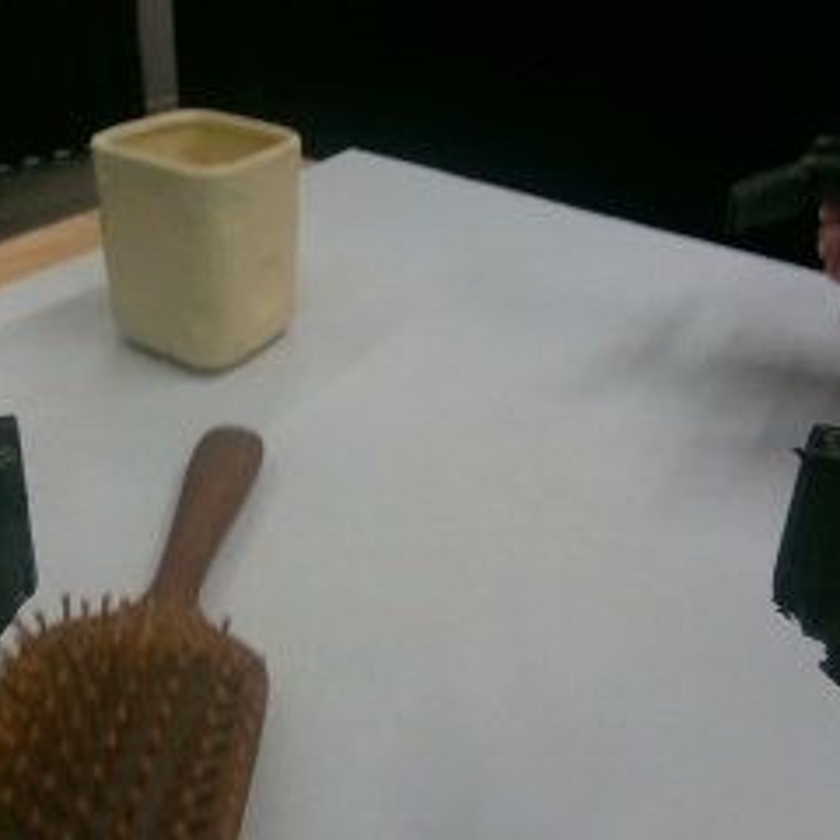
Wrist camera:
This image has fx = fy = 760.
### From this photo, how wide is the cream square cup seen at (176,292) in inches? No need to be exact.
4

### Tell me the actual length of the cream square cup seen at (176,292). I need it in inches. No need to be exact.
5

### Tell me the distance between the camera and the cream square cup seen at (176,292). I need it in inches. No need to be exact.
15

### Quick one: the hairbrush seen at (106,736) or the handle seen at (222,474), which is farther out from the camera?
handle

